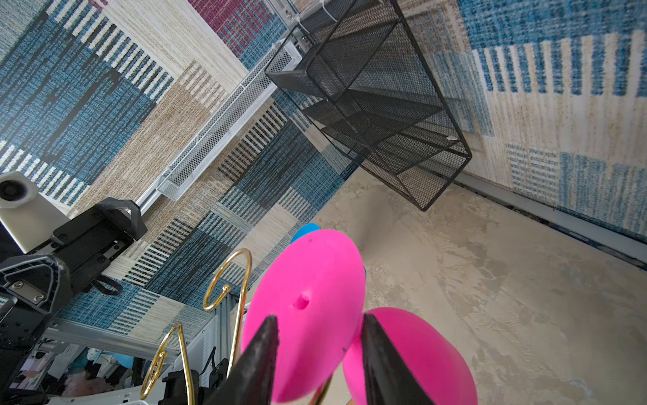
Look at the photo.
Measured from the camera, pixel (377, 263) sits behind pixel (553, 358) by 227mm.
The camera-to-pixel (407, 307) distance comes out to 411mm.
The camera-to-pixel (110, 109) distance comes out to 524mm.
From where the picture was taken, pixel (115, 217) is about 308mm away.
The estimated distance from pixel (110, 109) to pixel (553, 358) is 886mm.
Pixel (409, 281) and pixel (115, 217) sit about 480mm from each other.
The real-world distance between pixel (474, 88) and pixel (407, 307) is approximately 347mm.
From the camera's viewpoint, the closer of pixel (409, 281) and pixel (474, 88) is pixel (474, 88).
